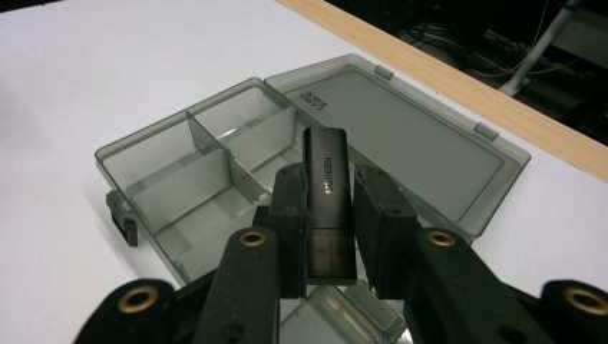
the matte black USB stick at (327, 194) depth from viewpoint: 9.3 cm
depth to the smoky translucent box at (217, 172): 21.1 cm
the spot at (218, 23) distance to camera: 38.4 cm
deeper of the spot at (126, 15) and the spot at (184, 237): the spot at (126, 15)
